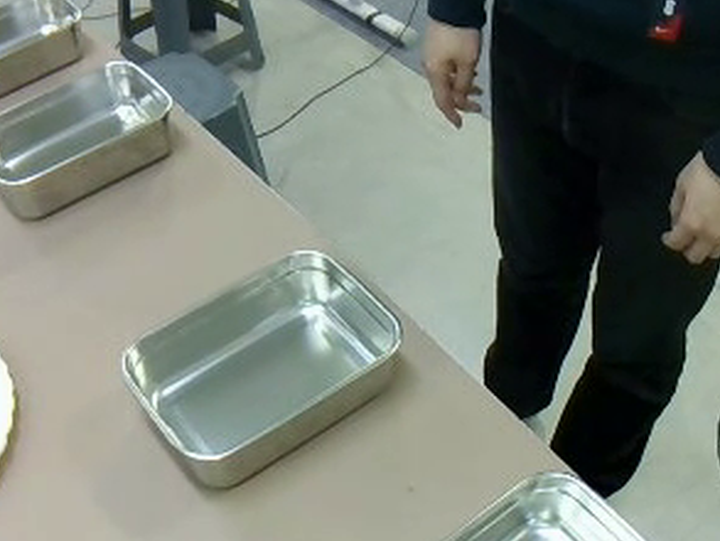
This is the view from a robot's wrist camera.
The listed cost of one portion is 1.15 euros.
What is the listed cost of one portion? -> 1.15 euros
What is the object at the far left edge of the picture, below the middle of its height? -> It is a partly visible, cream-coloured object with a curved, scalloped edge.
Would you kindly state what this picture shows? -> The picture shows empty metal trays on a table, with a person in dark clothing standing beside it.
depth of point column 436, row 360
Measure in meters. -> Approx. 0.68 m
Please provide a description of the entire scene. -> Several empty, rectangular metal trays are arranged along a pinkish-beige table. A person wearing dark trousers and a dark top stands on the far side of the table, with only the lower body and hands in view. Grey plastic stools and a dark cable on a pale floor are visible in the background.
